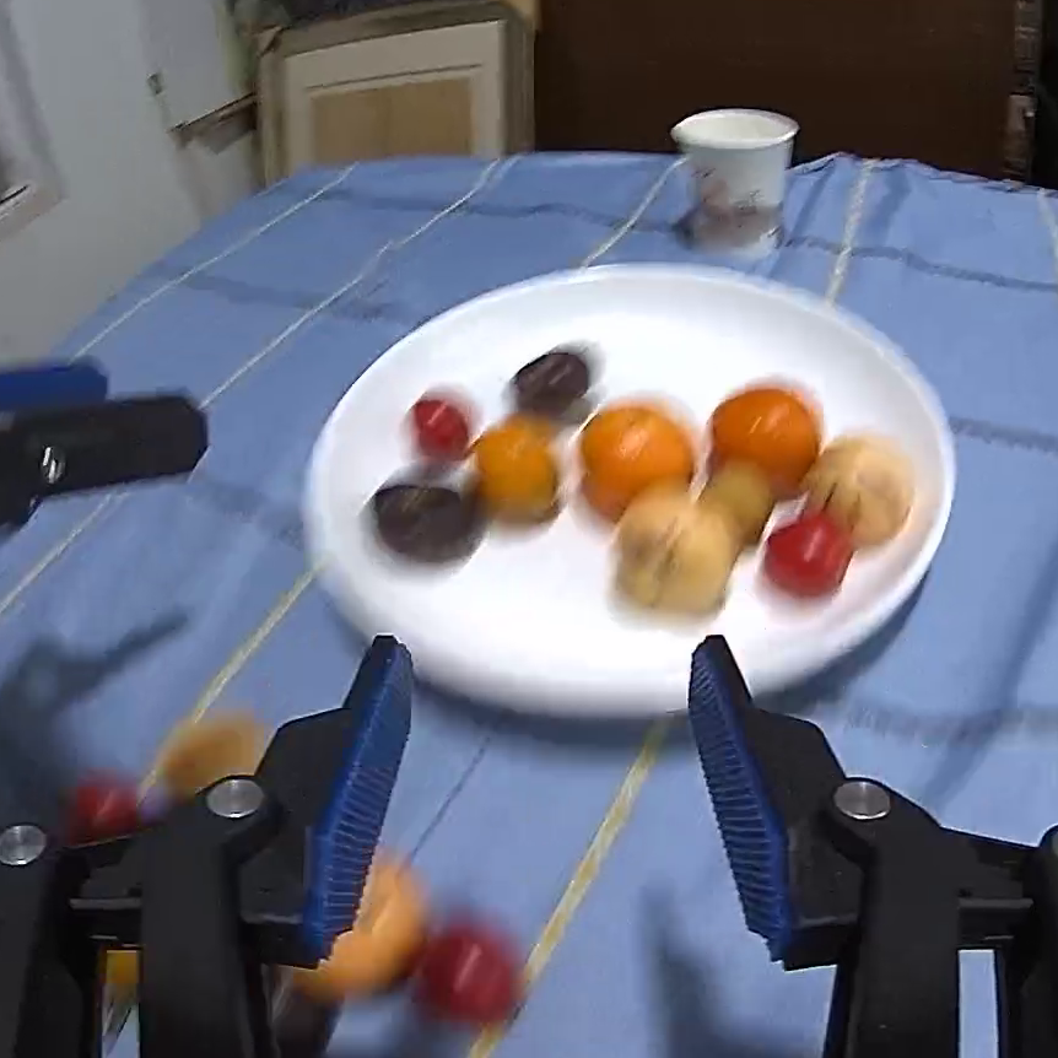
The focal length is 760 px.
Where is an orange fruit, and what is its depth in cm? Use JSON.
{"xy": [770, 428], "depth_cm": 27.2}
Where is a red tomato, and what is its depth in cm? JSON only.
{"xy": [810, 550], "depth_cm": 24.0}
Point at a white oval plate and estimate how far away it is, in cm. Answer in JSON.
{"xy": [524, 627], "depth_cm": 26.3}
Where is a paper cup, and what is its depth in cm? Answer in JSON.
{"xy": [735, 151], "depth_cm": 40.8}
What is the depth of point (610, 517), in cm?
28.6
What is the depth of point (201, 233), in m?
0.609
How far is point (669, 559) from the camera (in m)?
0.239
